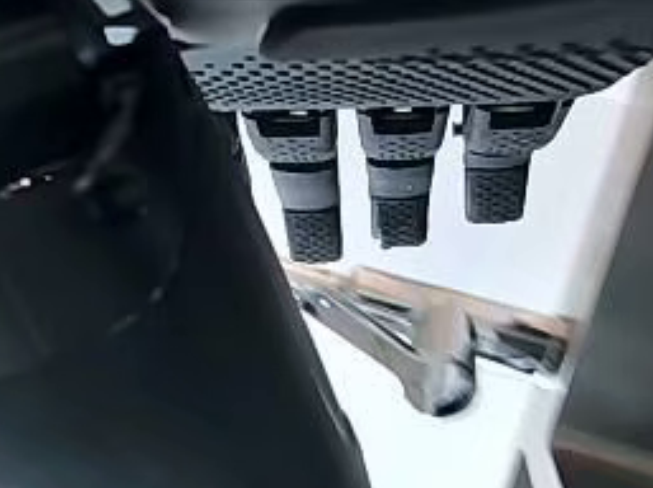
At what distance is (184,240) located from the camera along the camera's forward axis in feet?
0.199

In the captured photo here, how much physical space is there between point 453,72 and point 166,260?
0.129 feet

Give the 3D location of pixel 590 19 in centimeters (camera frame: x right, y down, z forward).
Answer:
(2.1, -1.7, 6.2)

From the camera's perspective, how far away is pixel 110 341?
5.9cm

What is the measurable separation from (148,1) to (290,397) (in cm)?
3.4

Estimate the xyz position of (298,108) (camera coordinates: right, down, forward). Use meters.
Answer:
(-0.004, -0.017, 0.101)

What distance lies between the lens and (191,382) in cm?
6.2

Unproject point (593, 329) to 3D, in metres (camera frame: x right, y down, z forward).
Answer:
(0.141, 0.046, 0.408)

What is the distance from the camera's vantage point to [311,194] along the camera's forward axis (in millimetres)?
165

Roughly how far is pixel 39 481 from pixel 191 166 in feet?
0.096

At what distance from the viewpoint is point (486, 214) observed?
18.9 cm

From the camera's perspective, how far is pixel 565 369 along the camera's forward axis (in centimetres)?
41.9

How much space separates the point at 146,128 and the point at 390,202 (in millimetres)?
127

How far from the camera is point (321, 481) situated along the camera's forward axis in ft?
0.227

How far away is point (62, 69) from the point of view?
56 millimetres

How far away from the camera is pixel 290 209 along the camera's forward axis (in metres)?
0.171
